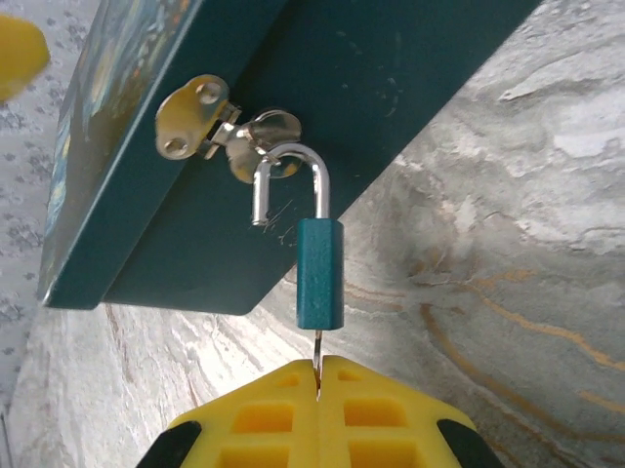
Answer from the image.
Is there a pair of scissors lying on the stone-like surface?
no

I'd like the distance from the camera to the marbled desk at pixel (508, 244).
About 9.2 centimeters.

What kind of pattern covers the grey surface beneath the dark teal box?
marble-like veining

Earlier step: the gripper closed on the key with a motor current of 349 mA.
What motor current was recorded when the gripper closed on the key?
The recorded motor current was 349 mA.

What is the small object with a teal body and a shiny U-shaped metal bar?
a padlock

